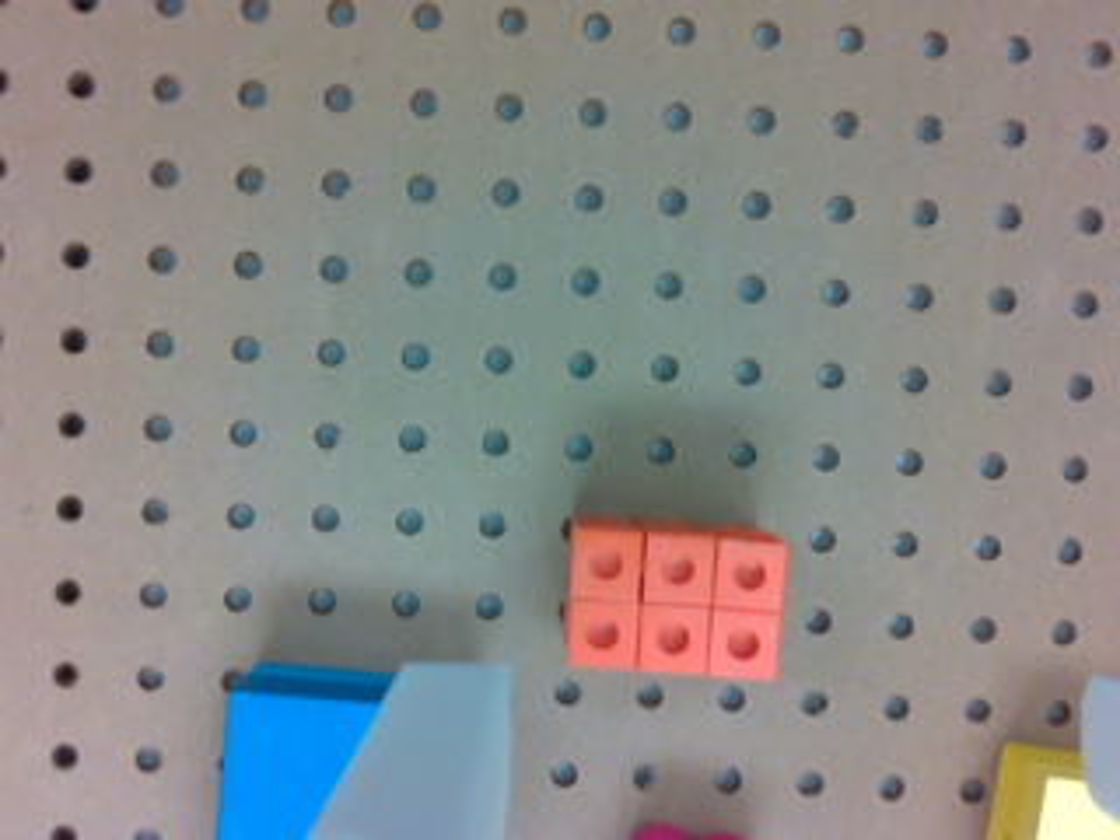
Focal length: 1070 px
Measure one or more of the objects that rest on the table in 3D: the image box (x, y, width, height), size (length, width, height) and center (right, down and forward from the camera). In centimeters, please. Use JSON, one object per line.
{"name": "orange cube block", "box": [637, 518, 81, 88], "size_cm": [1.9, 1.8, 3.8], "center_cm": [3.1, 3.8, 30.3]}

